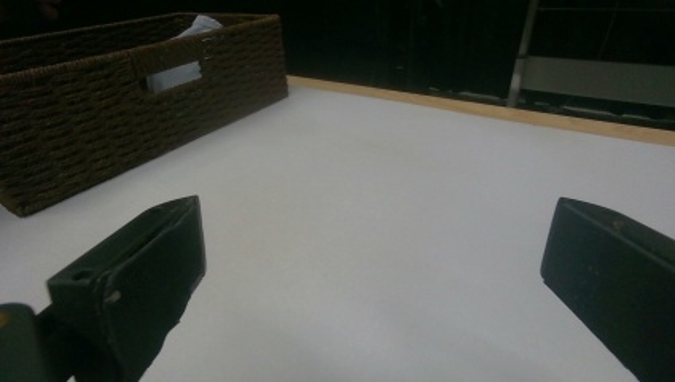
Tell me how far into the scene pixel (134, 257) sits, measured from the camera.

Approx. 2.5 in.

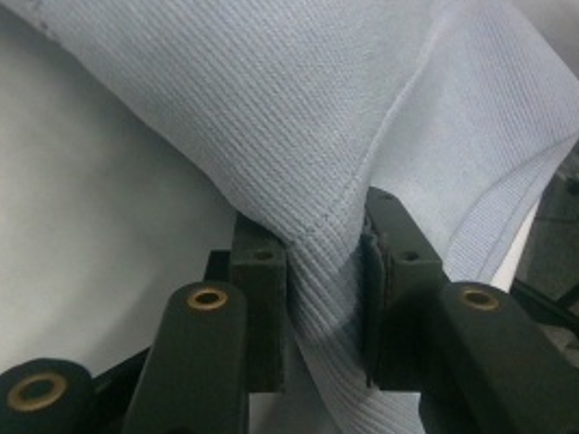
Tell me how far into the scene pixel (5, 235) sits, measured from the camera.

Approx. 4.4 in.

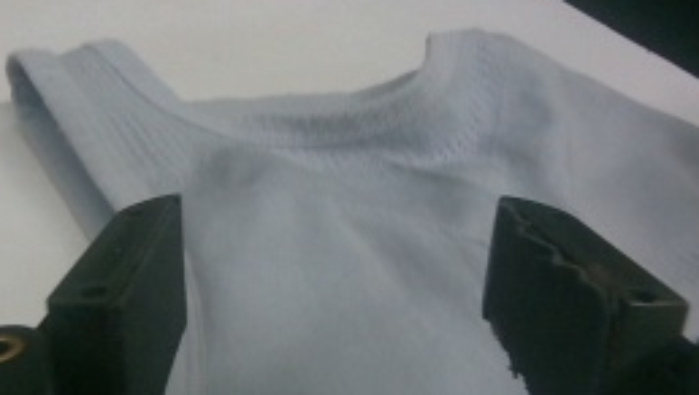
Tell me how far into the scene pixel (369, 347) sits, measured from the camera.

Approx. 6.6 in.

